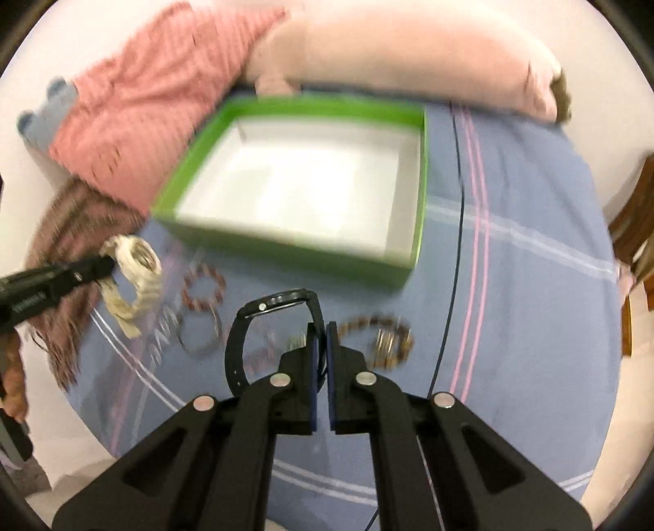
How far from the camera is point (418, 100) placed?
0.36 metres

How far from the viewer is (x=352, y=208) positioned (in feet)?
0.92

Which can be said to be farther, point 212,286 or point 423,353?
point 212,286

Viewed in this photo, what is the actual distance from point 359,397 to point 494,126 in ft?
1.61

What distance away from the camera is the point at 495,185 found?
274mm

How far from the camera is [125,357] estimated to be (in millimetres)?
242

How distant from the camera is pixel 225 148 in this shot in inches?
12.84

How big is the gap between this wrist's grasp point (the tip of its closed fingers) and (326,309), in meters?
0.11

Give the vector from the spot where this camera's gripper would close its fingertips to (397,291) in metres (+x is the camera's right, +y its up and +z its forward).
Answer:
(0.071, 0.013, 0.110)

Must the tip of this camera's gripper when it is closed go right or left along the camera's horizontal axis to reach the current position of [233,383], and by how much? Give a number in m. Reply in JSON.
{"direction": "left", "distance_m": 0.046}

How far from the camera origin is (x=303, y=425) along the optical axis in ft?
0.21

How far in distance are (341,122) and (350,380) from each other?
0.31 metres

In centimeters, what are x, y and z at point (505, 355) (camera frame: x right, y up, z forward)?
(18.5, -9.1, 19.6)

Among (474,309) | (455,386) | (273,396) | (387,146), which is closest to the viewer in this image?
(273,396)

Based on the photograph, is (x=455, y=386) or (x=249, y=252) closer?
(x=455, y=386)

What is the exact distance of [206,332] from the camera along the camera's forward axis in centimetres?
24.6

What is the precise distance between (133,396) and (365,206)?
1.239 feet

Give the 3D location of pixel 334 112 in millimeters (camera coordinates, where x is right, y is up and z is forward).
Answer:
(15, 199, 283)

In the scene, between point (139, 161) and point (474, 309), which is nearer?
point (474, 309)

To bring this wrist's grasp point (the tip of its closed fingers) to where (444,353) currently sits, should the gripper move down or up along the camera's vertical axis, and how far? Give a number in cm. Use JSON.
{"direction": "down", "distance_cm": 4.6}

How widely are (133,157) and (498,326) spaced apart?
520mm

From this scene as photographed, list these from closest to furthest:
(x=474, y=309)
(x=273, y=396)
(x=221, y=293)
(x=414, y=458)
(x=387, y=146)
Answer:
1. (x=414, y=458)
2. (x=273, y=396)
3. (x=474, y=309)
4. (x=221, y=293)
5. (x=387, y=146)

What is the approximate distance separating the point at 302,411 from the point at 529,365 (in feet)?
0.85

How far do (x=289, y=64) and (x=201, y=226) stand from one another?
37.4cm

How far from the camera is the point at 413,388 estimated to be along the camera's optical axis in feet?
0.66

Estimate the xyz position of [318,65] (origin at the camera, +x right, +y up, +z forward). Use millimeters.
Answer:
(-8, 362, 348)

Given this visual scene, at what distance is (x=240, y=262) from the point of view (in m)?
0.27
